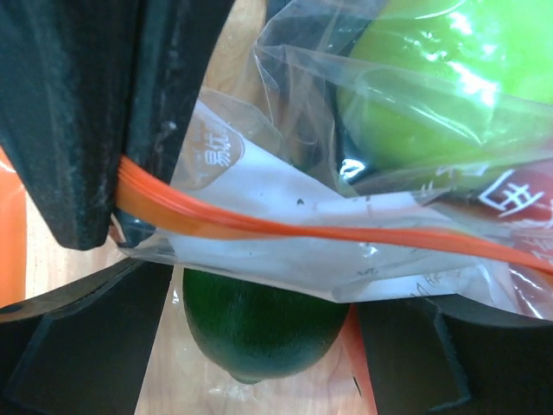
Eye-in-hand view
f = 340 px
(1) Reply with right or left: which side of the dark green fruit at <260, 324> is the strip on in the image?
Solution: Right
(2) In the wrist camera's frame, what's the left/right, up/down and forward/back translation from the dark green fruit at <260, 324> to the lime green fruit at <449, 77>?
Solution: 6.2 centimeters right, 8.0 centimeters up and 0.0 centimeters forward
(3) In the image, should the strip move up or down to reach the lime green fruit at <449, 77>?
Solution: Up
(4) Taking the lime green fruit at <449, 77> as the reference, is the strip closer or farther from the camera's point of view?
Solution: Closer
